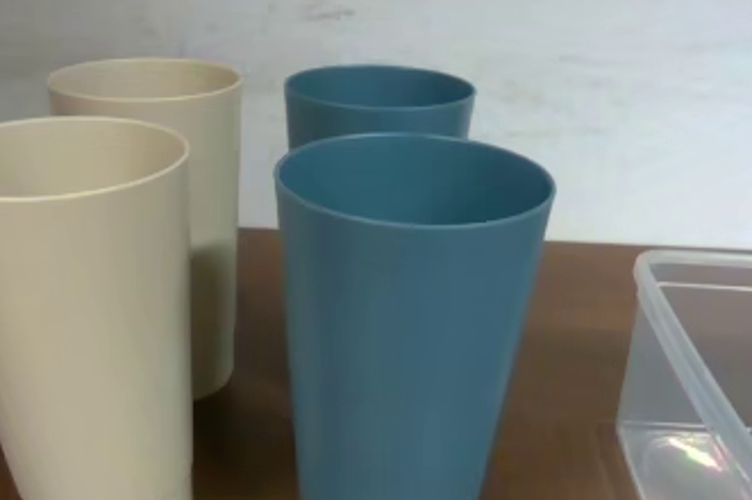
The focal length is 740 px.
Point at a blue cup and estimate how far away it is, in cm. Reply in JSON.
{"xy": [419, 373], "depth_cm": 22.9}
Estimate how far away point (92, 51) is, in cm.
56.3
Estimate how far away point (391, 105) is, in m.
0.364
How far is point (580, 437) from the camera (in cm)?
39.3
